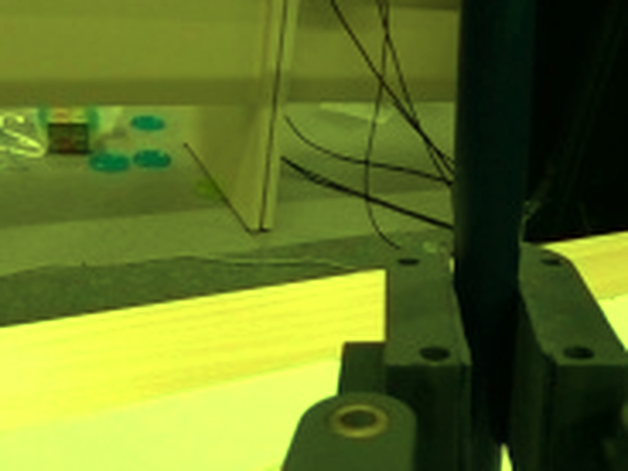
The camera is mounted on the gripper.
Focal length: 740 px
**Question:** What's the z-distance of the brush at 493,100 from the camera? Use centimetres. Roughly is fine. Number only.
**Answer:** 9

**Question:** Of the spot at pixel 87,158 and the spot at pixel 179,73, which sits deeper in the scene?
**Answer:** spot at pixel 87,158

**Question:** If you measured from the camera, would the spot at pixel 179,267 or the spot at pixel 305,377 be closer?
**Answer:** spot at pixel 305,377

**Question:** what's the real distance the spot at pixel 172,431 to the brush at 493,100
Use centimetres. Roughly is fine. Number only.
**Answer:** 26

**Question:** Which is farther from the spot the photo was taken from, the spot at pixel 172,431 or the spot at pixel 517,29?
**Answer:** spot at pixel 172,431

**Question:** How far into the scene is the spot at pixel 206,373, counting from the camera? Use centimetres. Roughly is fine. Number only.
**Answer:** 38

